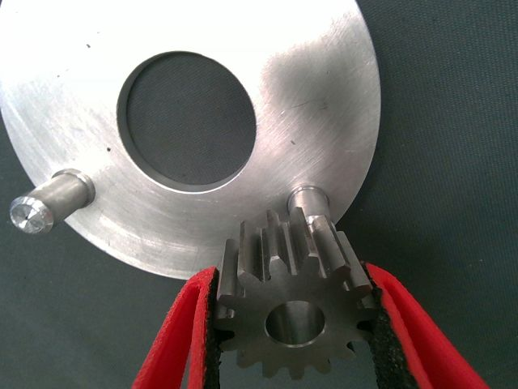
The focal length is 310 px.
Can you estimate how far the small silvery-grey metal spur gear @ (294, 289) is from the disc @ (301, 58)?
The disc @ (301, 58) and the small silvery-grey metal spur gear @ (294, 289) are 7.2cm apart.
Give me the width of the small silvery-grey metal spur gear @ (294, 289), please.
The real width of the small silvery-grey metal spur gear @ (294, 289) is roughly 3.7cm.
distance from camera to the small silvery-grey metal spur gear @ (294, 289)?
The range from the camera to the small silvery-grey metal spur gear @ (294, 289) is 7.4cm.
